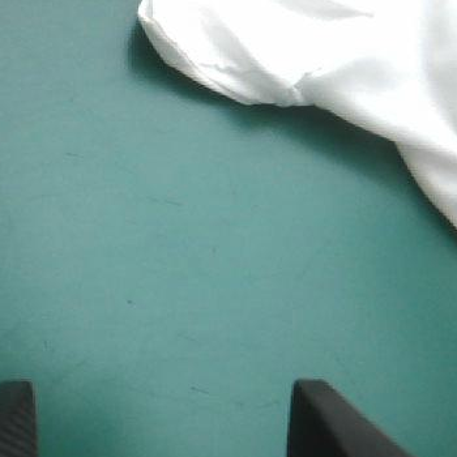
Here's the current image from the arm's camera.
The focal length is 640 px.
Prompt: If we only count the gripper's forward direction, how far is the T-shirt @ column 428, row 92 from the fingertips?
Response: 17.1 centimeters along the approach axis.

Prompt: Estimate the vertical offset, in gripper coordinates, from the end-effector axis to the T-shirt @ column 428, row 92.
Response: Shift 4.1 centimeters up.

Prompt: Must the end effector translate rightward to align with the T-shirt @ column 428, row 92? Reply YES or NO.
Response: YES.

